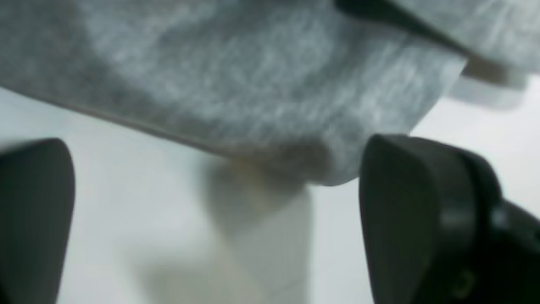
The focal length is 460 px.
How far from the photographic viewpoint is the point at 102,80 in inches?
5.24

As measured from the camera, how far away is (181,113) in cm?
14.0

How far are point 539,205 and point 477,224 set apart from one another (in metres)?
0.125

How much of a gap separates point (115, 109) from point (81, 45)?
0.020 metres

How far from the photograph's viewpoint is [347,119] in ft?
0.487

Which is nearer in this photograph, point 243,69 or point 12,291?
point 12,291

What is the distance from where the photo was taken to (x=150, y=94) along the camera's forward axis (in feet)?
0.449

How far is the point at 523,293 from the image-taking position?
0.070 m

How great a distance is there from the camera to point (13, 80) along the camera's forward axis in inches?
5.24

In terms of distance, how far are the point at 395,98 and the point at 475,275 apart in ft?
0.283

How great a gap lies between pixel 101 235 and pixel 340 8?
104mm

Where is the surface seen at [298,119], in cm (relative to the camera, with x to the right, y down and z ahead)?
(0.9, -1.0, 14.7)

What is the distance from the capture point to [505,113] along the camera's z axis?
0.601 feet

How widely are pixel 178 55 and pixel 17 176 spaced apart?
7.2 cm

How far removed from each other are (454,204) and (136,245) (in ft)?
0.310

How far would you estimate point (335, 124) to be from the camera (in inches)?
5.82

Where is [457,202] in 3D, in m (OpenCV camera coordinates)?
(0.029, 0.008, 0.073)

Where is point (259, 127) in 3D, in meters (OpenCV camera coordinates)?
(-0.004, -0.007, 0.145)

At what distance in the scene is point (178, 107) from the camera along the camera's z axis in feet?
0.458

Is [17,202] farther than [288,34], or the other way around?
[288,34]

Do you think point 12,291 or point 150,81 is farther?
point 150,81
